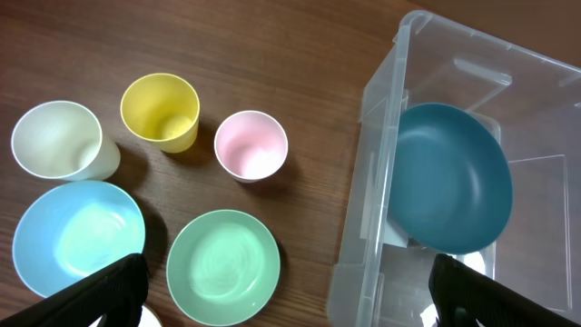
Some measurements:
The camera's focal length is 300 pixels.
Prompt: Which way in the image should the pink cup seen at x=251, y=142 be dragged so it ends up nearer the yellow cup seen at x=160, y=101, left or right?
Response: Left

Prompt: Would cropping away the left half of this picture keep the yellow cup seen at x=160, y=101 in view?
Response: No

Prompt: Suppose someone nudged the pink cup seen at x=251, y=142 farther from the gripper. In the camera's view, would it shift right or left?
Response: Left

